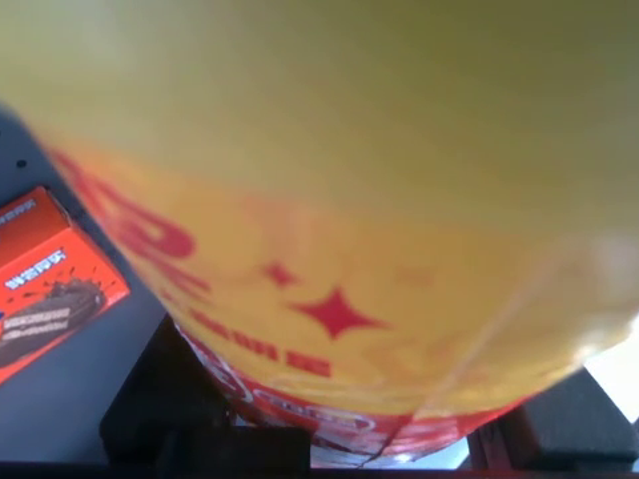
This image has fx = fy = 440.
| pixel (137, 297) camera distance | 32 cm |
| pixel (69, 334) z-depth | 30 cm |
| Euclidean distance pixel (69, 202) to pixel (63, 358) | 11 cm |
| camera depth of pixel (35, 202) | 24 cm |
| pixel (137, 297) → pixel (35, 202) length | 11 cm |
